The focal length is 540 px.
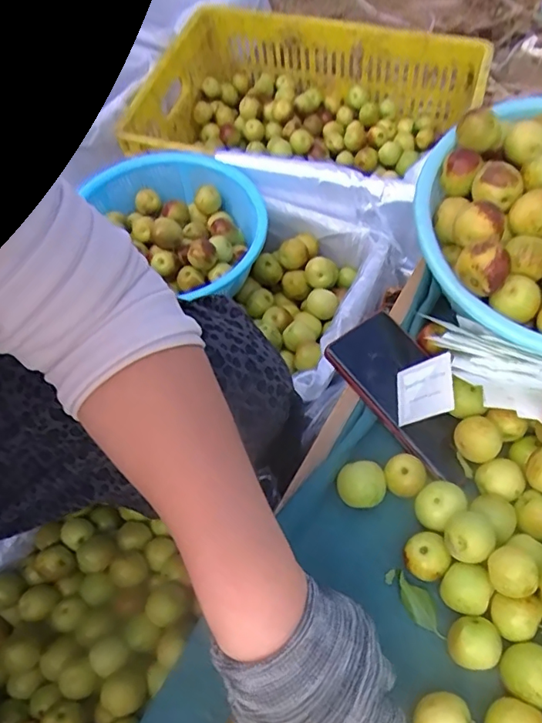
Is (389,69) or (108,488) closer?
(108,488)

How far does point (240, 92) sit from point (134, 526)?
838 millimetres

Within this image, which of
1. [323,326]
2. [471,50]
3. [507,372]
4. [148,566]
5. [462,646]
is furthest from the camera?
[471,50]

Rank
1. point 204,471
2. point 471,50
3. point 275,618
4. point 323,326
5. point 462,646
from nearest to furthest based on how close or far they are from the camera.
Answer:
point 275,618, point 204,471, point 462,646, point 323,326, point 471,50

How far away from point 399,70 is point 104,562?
0.913m

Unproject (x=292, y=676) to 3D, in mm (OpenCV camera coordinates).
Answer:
(11, 158, 257)

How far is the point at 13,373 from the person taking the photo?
0.408 metres

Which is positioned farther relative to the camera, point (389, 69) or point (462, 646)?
point (389, 69)

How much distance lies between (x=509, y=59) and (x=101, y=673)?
1.538 m

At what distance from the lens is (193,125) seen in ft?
3.338

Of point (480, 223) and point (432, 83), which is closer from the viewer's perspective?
point (480, 223)

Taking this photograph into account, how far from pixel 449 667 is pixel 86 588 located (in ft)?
1.267

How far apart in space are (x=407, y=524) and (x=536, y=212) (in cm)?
26.5

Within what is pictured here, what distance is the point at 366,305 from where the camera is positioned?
0.671 meters

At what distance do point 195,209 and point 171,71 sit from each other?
0.964ft

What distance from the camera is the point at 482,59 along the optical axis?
0.837 metres

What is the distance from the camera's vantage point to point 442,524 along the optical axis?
1.271 feet

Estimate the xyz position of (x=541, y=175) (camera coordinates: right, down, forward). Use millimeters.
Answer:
(223, -152, 440)

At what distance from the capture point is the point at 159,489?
0.981 feet

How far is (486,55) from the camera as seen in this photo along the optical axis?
0.836 meters

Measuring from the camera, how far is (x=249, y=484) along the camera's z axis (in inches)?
11.85

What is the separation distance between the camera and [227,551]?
10.77 inches

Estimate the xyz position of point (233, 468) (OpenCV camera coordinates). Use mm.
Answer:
(-21, 61, 300)
